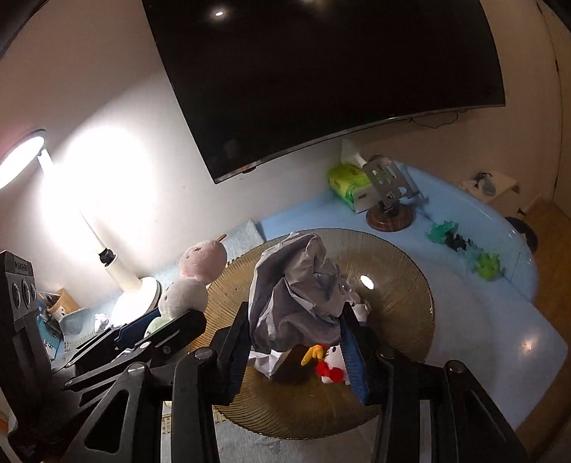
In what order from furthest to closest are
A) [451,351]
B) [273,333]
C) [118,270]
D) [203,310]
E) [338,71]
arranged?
[118,270]
[338,71]
[451,351]
[203,310]
[273,333]

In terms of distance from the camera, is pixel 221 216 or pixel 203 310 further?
pixel 221 216

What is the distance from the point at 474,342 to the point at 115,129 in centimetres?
68.0

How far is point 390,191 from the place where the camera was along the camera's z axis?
0.36m

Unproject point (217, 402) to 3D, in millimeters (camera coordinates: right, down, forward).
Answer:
(-23, 55, 59)

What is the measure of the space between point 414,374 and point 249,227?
1.586 feet

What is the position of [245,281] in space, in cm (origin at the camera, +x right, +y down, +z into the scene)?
(-5.5, 6.9, 31.8)

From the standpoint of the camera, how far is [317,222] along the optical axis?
0.47 meters

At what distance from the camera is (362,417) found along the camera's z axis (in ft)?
0.41

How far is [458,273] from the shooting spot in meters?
0.26

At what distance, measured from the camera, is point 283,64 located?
30.7cm

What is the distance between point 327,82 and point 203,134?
22.3 cm

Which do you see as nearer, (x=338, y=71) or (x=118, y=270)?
(x=338, y=71)

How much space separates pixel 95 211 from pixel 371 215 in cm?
60.3

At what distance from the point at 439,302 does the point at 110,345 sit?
0.35 m

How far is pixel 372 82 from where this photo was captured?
0.35 metres

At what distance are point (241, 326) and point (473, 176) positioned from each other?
966 millimetres

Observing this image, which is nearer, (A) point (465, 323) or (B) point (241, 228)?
(A) point (465, 323)

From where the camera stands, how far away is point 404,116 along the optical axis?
1.304ft

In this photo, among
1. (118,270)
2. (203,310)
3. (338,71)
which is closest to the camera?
(203,310)

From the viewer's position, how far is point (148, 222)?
0.47m

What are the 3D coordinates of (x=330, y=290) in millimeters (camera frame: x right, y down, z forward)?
(20, 26, 101)

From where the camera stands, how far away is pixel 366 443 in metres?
0.14
